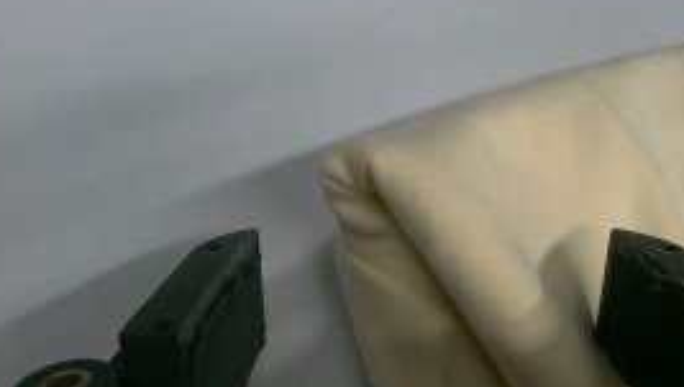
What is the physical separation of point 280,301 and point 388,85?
71 mm

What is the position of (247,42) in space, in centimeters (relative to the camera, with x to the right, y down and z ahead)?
(-2.4, -3.8, 14.8)

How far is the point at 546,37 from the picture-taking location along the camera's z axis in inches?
7.69

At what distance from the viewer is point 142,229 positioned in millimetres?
116

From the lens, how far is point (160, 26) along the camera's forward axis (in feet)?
0.463

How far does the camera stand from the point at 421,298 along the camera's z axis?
89 millimetres

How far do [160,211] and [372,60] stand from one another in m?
0.075

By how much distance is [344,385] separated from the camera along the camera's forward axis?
11.3cm

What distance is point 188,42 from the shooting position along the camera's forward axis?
0.465ft

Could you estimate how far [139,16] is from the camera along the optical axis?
140mm

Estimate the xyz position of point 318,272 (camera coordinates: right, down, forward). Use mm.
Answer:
(-5, 18, 123)

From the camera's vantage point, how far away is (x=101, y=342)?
0.103 m

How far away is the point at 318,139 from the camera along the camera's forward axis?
0.462 feet

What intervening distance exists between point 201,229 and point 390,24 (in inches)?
3.50

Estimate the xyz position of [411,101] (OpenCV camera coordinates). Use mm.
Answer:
(20, -26, 157)

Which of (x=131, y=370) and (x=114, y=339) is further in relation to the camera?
(x=114, y=339)

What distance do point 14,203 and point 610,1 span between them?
21.9 cm

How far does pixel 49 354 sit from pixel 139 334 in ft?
0.157

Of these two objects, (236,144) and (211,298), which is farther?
(236,144)

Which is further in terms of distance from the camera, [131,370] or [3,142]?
[3,142]

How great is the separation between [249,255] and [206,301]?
1.7 centimetres

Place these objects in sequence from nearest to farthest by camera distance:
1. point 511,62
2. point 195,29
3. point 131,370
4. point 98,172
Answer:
point 131,370
point 98,172
point 195,29
point 511,62

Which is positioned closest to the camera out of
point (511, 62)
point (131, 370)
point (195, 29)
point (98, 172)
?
point (131, 370)
